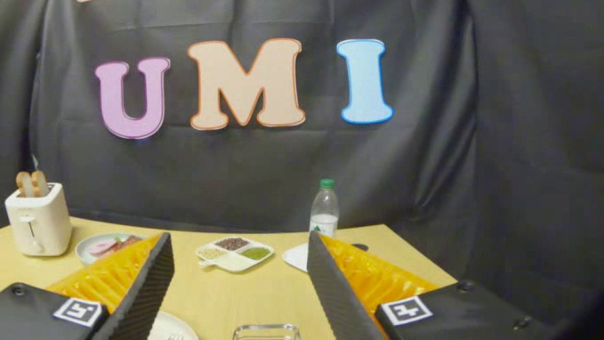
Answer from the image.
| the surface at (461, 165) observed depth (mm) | 960 |
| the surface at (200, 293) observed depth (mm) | 524 |
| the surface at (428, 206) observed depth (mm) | 974 |
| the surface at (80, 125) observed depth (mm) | 862 |
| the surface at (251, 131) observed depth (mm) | 913 |
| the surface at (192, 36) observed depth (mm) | 848 |
